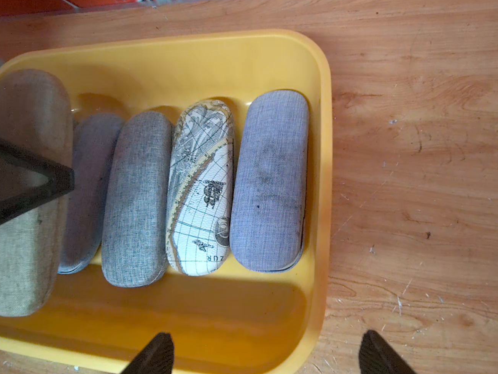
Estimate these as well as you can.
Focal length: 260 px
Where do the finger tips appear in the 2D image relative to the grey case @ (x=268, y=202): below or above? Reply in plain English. The finger tips appear below the grey case @ (x=268, y=202) in the 2D image.
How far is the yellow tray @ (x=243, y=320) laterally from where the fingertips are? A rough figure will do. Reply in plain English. The lateral move that lines the hand up with the yellow tray @ (x=243, y=320) is 0.02 m left.
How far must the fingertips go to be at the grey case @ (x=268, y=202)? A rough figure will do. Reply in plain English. The separation between the fingertips and the grey case @ (x=268, y=202) measures 0.12 m.
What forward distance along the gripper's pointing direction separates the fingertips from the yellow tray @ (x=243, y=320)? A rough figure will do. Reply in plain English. The yellow tray @ (x=243, y=320) lies ahead of the gripper tips, along the gripper axis, by 0.09 m.
